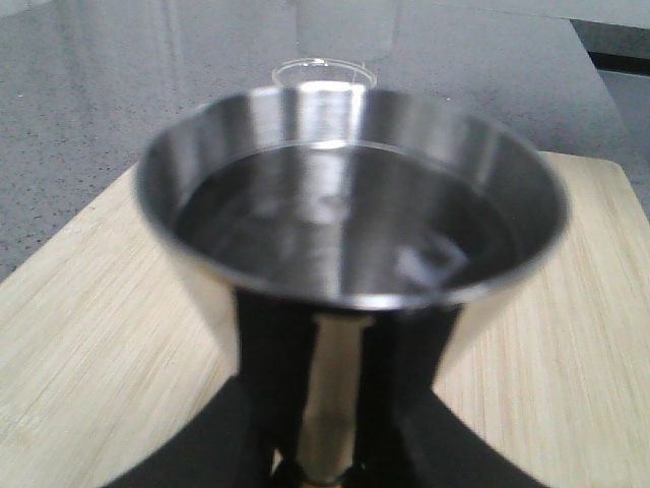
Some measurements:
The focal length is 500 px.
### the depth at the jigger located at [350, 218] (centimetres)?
It's roughly 10.6 cm from the lens.

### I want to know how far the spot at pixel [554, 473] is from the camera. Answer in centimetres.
Close to 15.4 cm.

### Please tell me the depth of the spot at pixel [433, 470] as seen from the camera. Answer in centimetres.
Depth: 6.1 cm.

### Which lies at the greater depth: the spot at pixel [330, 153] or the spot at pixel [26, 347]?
The spot at pixel [26, 347] is the farther one.

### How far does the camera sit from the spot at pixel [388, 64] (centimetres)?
Approximately 49.7 cm.

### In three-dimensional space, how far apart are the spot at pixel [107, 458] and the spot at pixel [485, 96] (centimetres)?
About 40.3 cm apart.

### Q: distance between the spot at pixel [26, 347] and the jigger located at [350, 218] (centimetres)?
~14.0 cm

